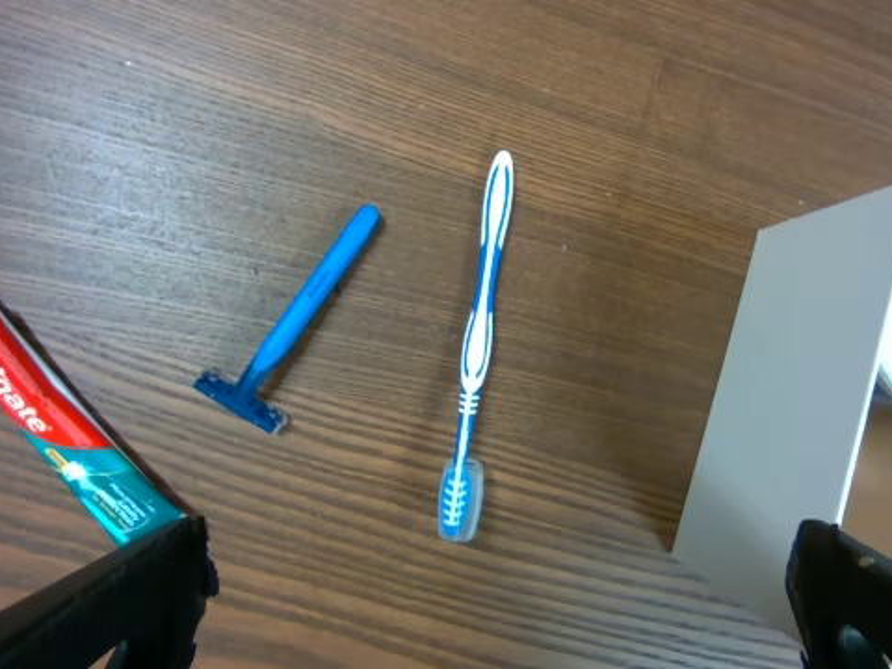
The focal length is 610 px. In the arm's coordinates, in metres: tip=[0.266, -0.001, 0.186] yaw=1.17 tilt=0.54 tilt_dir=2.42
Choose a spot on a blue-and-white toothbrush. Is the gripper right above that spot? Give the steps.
Blue-and-white toothbrush: pixel (461, 484)
Where the gripper would land: (421, 428)
Offset right in the picture ≈ 0.016 m
Offset up in the picture ≈ -0.023 m
Picture right, in the arm's axes = (cos(yaw), sin(yaw)) = (cos(1.17), sin(1.17)) = (0.390, 0.921)
Picture up, in the arm's axes = (-sin(yaw), cos(yaw)) = (-0.921, 0.390)
Move = offset right × picture right + offset up × picture up = 0.016 × (0.390, 0.921) + (-0.023) × (-0.921, 0.390) = (0.027, 0.006) m
Target = tip + move = (0.266, -0.001) + (0.027, 0.006) = (0.293, 0.005) m
Length of the move = √(0.027² + 0.006²) = 0.028 m
Lined up (within 0.02 m)? 0.028 ≥ 0.02, so no
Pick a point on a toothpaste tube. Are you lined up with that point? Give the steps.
Toothpaste tube: pixel (106, 482)
Where the gripper would land: (421, 428)
Offset right in the picture ≈ -0.133 m
Offset up in the picture ≈ -0.020 m
Picture right, in the arm's axes = (cos(yaw), sin(yaw)) = (cos(1.17), sin(1.17)) = (0.390, 0.921)
Picture up, in the arm's axes = (-sin(yaw), cos(yaw)) = (-0.921, 0.390)
Move = offset right × picture right + offset up × picture up = -0.133 × (0.390, 0.921) + (-0.020) × (-0.921, 0.390) = (-0.033, -0.130) m
Target = tip + move = (0.266, -0.001) + (-0.033, -0.130) = (0.233, -0.131) m
Length of the move = √((-0.033)² + (-0.130)²) = 0.134 m
Lined up (within 0.02 m)? 0.134 ≥ 0.02, so no
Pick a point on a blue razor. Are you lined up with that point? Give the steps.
Blue razor: pixel (235, 396)
Where the gripper would land: (421, 428)
Offset right in the picture ≈ -0.083 m
Offset up in the picture ≈ 0.016 m
Picture right, in the arm's axes = (cos(yaw), sin(yaw)) = (cos(1.17), sin(1.17)) = (0.390, 0.921)
Picture up, in the arm's axes = (-sin(yaw), cos(yaw)) = (-0.921, 0.390)
Move = offset right × picture right + offset up × picture up = -0.083 × (0.390, 0.921) + 0.016 × (-0.921, 0.390) = (-0.047, -0.070) m
Target = tip + move = (0.266, -0.001) + (-0.047, -0.070) = (0.219, -0.071) m
Length of the move = √((-0.047)² + (-0.070)²) = 0.084 m
Lined up (within 0.02 m)? 0.084 ≥ 0.02, so no
